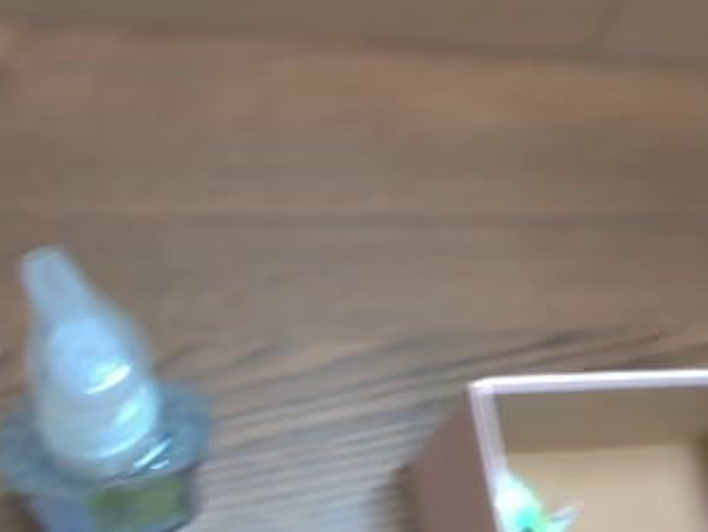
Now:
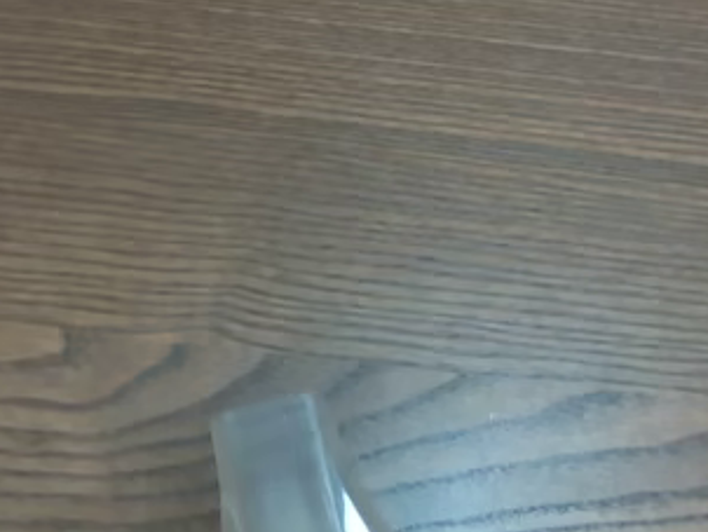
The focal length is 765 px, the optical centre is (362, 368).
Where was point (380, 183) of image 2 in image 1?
[123, 245]
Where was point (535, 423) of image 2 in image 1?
[235, 367]
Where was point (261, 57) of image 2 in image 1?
[36, 180]
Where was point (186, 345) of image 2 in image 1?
[8, 351]
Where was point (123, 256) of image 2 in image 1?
out of view
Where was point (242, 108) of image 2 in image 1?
[28, 211]
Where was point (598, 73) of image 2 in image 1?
[252, 170]
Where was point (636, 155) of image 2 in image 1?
[279, 213]
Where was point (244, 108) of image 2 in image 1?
[29, 211]
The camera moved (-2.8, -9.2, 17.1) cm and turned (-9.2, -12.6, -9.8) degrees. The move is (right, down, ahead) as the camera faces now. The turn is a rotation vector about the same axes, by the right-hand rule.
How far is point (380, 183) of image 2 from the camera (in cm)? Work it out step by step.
Match in image 1: (123, 245)
Lens distortion: small
Without the rotation = (123, 245) rotated by (9.2, 12.6, 9.8) degrees = (326, 97)
Parallax in y = 97 − 183 = -86 px
Pixels from centre = 97 − 368 = -271 px
Depth = (focal length × move down − pixels from centre × move ahead) / parallax = (765 × (-9.2) − (-271) × 17.1) / (-86) = (-7038 − (-4634.1)) / (-86) = -2403.9 / (-86) = 28.0 cm
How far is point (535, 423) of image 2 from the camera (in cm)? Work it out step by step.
Match in image 1: (235, 367)
Lens distortion: small
Without the rotation = (235, 367) rotated by (9.2, 12.6, 9.8) degrees = (416, 237)
Parallax in y = 237 − 423 = -186 px
Pixels from centre = 237 − 368 = -131 px
Depth = (focal length × move down − pixels from centre × move ahead) / parallax = (765 × (-9.2) − (-131) × 17.1) / (-186) = (-7038 − (-2240.1)) / (-186) = -4797.9 / (-186) = 25.8 cm
